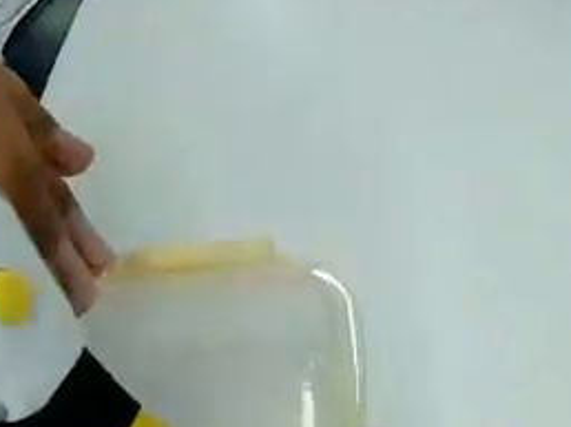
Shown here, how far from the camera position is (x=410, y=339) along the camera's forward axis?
19.8 centimetres

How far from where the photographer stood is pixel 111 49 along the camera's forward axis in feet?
1.147

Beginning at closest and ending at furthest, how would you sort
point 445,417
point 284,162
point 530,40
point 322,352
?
1. point 445,417
2. point 322,352
3. point 284,162
4. point 530,40

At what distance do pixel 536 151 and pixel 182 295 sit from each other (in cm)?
21.8

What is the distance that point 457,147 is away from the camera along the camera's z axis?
255 mm

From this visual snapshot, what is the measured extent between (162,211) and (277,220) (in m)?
0.064

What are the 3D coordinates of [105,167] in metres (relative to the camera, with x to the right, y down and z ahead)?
(-0.111, -0.031, 0.275)

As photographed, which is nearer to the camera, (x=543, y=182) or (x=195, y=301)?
(x=195, y=301)

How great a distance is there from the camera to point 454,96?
27.8 cm

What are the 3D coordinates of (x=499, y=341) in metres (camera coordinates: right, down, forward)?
(0.099, 0.054, 0.192)

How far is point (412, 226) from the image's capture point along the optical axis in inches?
9.02

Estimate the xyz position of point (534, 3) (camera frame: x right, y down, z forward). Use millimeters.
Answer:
(223, -192, 340)

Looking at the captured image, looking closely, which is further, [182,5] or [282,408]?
[182,5]

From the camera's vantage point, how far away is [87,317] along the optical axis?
0.715 feet

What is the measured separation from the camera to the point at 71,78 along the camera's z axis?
13.26 inches

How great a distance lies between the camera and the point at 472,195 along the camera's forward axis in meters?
0.236

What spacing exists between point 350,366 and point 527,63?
0.253 meters

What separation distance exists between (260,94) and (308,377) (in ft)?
0.590

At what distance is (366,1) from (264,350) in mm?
286

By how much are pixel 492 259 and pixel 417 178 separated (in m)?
0.059

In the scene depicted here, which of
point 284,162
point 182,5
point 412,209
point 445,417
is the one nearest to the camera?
point 445,417

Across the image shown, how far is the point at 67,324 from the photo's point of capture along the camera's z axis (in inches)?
2.77

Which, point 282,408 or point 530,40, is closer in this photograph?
point 282,408
